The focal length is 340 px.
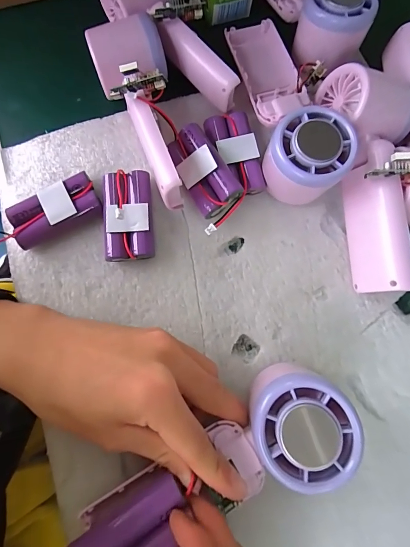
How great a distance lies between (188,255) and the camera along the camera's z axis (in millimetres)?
262

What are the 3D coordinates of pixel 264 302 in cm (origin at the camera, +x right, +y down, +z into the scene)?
(4.3, 1.9, 26.0)

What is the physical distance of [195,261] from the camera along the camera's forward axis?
0.261 meters

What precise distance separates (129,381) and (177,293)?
0.087 m

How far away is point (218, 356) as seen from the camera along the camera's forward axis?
25.3 cm

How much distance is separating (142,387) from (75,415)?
41 mm

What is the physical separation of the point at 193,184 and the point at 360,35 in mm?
183

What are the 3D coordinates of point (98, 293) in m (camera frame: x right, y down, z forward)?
(-0.079, 0.013, 0.252)

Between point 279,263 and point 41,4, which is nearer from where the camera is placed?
point 279,263

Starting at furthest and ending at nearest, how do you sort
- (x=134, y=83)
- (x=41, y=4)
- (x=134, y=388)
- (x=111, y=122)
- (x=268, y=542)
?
(x=41, y=4) → (x=111, y=122) → (x=268, y=542) → (x=134, y=83) → (x=134, y=388)

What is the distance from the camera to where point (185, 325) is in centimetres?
25.2

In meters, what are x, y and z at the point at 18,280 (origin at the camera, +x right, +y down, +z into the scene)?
(-0.141, 0.004, 0.253)

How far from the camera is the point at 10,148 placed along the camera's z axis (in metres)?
0.269

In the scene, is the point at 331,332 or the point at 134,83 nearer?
the point at 134,83

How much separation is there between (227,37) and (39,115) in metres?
0.180

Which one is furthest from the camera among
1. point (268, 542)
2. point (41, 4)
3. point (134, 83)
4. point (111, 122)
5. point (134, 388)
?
point (41, 4)

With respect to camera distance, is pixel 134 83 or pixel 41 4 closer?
pixel 134 83

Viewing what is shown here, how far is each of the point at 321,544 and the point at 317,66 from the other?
0.326 metres

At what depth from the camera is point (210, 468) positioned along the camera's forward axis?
198 millimetres

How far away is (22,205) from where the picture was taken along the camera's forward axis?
0.245m

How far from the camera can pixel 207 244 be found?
0.864ft

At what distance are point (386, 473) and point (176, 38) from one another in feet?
1.120

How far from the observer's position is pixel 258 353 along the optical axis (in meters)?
0.257
